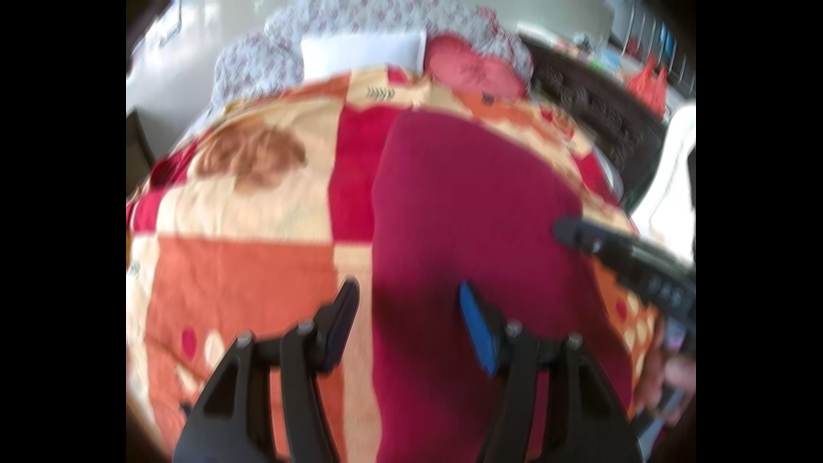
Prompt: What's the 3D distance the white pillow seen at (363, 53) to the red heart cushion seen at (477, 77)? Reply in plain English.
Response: My estimate is 375 mm.

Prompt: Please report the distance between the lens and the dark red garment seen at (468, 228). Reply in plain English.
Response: Roughly 136 mm from the viewpoint.

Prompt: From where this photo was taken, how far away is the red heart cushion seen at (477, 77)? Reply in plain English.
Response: Roughly 571 mm from the viewpoint.

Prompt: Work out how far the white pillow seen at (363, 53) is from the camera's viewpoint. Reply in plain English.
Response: It's roughly 478 mm from the lens.

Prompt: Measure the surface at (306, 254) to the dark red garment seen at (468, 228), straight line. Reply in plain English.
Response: 128 mm or so.

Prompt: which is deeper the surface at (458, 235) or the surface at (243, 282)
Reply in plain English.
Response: It would be the surface at (243, 282).

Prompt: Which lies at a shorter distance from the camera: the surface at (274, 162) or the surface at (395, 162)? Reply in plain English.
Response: The surface at (395, 162) sits closer.

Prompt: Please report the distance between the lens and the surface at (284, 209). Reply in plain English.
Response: Estimated at 172 mm.

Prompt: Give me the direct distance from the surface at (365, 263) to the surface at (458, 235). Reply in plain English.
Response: Roughly 77 mm in a straight line.

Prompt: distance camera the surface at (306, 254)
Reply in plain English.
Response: Roughly 166 mm from the viewpoint.

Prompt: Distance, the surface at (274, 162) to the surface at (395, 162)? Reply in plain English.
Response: It's about 200 mm.

